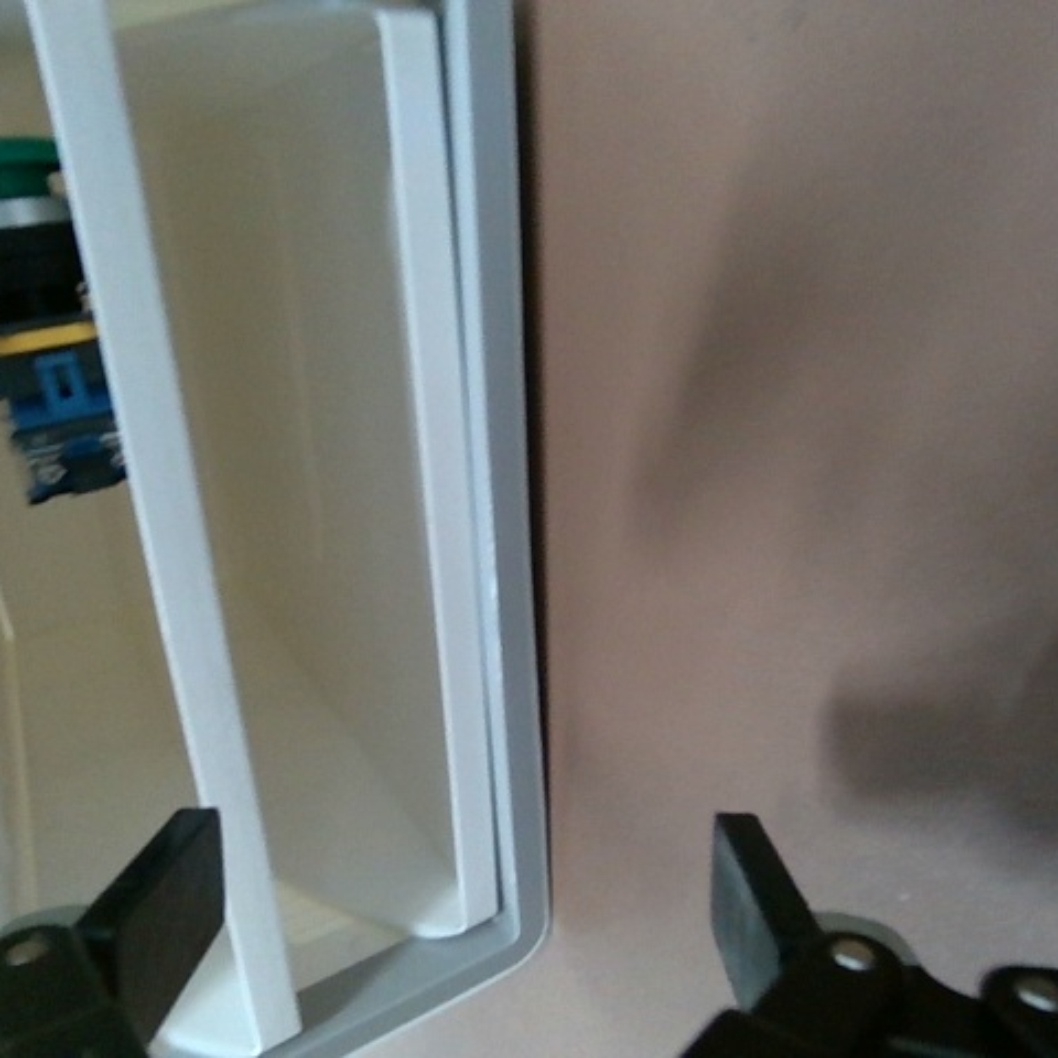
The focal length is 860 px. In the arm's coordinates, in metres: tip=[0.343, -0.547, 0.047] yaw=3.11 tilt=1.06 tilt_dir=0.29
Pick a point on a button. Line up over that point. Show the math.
Button: at (18, 307)
Spot straight below the gripper: (689, 765)
Offset right in the picture: about -0.101 m
Offset up in the picture: about 0.100 m
Picture right, in the arm's axes = (cos(yaw), sin(yaw)) = (cos(3.11), sin(3.11)) = (-1.000, 0.032)
Picture up, in the arm's axes = (-sin(yaw), cos(yaw)) = (-0.032, -1.000)
Move = offset right * picture right + offset up * picture up = -0.101 * (-1.000, 0.032) + 0.100 * (-0.032, -1.000) = (0.098, -0.103) m
Target = tip + move = (0.343, -0.547) + (0.098, -0.103) = (0.441, -0.650) m
Length of the move = sqrt(0.098^2 + (-0.103)^2) = 0.142 m
Lined up to begin with (within 0.02 m)? 0.142 >= 0.02, so no
